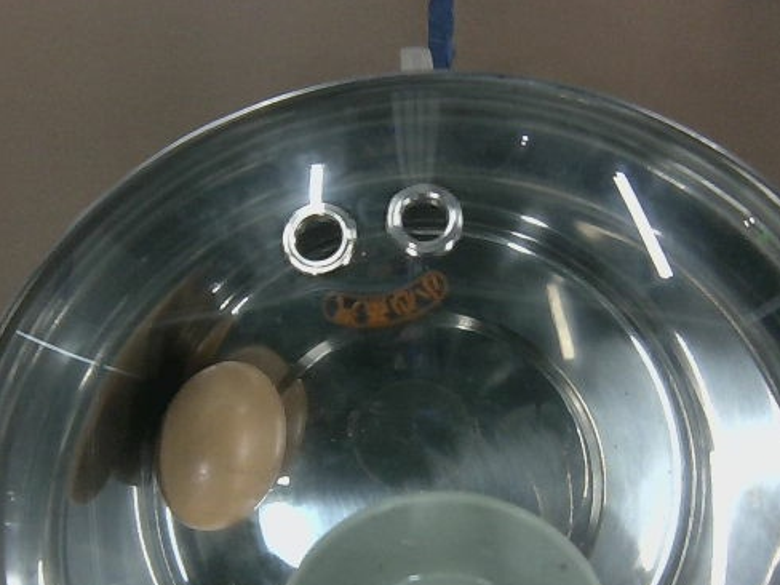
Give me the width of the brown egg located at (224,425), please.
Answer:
Just about 1.6 in.
